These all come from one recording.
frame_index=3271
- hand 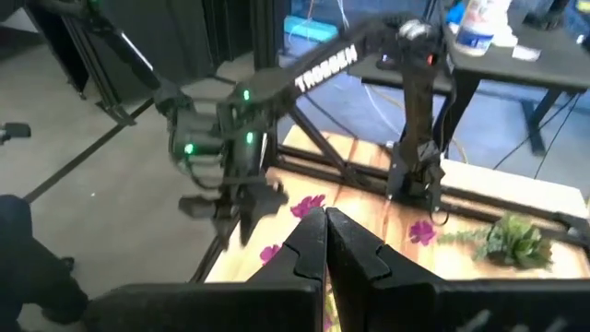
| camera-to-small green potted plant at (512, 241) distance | 0.54 m |
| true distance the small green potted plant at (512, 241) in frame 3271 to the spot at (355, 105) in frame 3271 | 1.95 m |
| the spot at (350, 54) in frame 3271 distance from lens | 0.41 m |
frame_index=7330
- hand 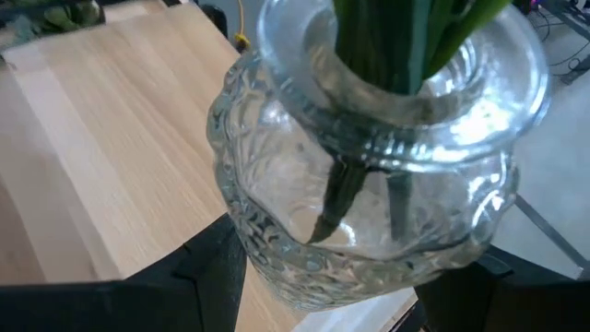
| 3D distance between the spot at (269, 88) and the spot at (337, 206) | 0.03 m |
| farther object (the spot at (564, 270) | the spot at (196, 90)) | The spot at (564, 270) |
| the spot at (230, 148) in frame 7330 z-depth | 0.07 m |
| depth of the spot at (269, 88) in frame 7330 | 0.06 m |
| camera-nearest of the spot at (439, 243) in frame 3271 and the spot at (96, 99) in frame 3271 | The spot at (439, 243) in frame 3271 |
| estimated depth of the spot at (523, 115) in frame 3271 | 2.38 m |
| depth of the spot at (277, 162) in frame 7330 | 0.06 m |
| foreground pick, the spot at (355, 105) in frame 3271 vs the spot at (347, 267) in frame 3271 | The spot at (347, 267) in frame 3271 |
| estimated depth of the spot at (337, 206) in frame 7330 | 0.06 m |
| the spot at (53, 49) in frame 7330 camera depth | 0.29 m |
